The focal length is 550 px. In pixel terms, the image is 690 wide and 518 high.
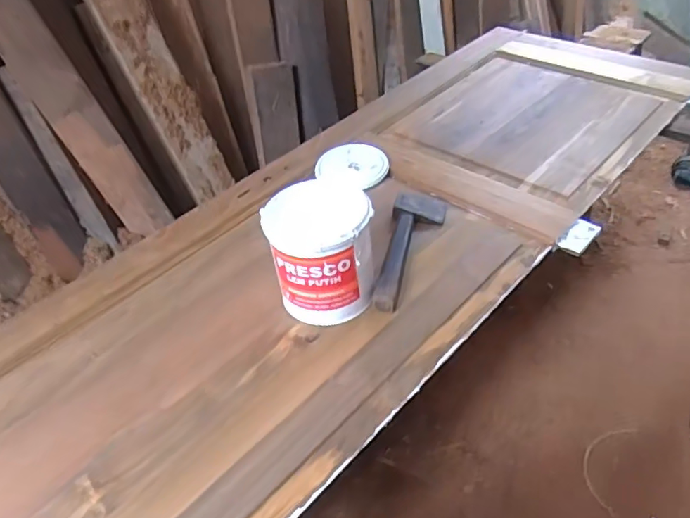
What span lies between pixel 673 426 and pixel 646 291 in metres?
0.534

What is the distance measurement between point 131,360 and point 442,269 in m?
0.577

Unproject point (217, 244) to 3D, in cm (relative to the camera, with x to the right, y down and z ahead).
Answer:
(-26.8, -3.0, 115.9)

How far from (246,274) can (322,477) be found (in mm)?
448

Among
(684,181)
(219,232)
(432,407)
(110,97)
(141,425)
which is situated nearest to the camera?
(141,425)

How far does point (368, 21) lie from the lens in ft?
5.788

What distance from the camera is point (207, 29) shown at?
1.530m

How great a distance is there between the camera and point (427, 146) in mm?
1332

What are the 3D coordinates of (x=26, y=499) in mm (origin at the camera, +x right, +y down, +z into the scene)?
(-444, 335, 772)

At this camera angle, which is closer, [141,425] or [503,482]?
[141,425]

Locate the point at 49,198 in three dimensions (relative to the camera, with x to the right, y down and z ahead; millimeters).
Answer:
(-733, -151, 1379)

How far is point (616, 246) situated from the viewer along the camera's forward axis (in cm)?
189.5

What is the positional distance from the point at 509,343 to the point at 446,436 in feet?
1.227

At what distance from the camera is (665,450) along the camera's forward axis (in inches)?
53.15

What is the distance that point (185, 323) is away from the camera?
0.991 m

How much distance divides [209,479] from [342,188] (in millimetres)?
489

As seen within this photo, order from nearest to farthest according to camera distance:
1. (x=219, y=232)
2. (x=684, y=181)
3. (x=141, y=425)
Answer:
(x=141, y=425), (x=219, y=232), (x=684, y=181)

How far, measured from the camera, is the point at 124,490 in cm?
77.0

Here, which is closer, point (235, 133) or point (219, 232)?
point (219, 232)

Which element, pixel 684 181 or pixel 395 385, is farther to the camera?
pixel 684 181

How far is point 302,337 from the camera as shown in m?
0.944

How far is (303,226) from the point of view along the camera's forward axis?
87.1 cm

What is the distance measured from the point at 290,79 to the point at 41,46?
0.622 m
